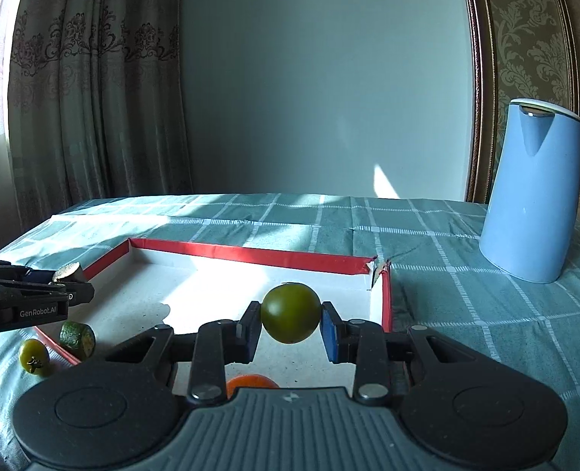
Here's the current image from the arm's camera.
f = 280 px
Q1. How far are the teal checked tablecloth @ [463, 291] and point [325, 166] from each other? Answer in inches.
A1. 33.4 inches

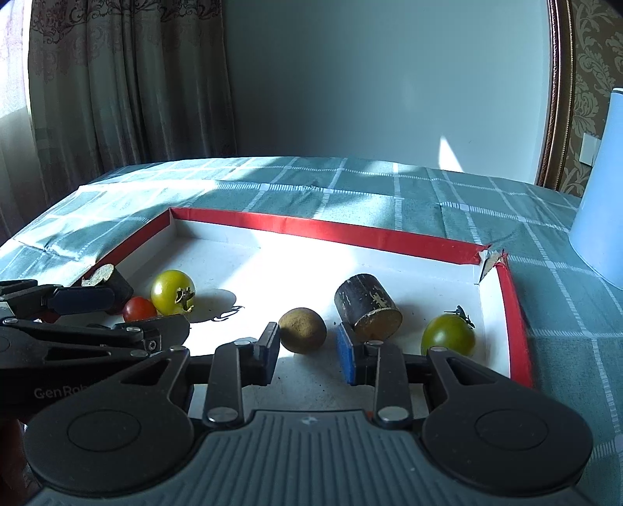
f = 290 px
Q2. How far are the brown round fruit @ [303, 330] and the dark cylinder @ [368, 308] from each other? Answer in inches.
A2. 1.5 inches

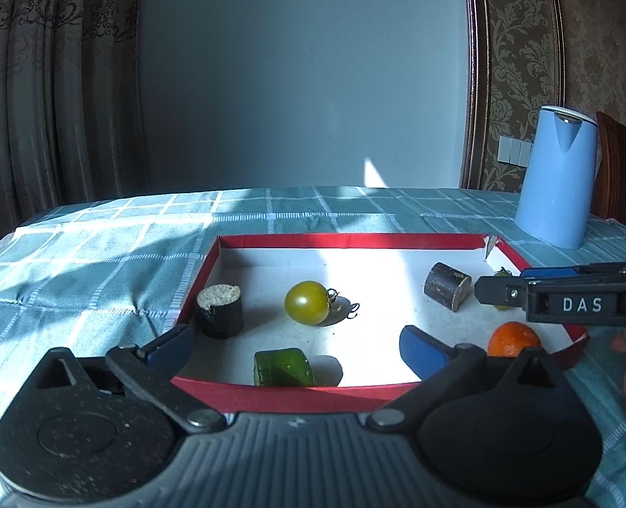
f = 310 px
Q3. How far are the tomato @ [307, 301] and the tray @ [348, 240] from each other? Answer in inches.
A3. 4.5 inches

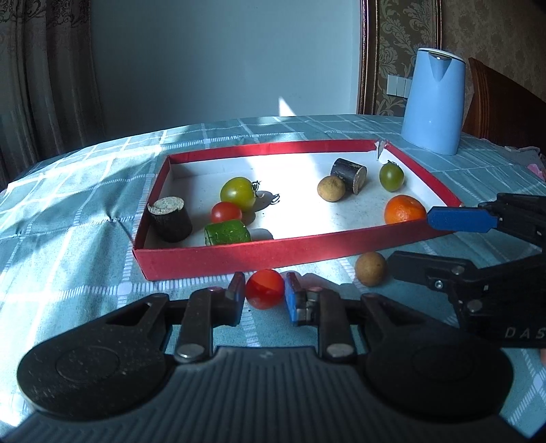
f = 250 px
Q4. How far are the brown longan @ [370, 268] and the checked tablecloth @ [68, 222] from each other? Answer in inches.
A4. 12.8 inches

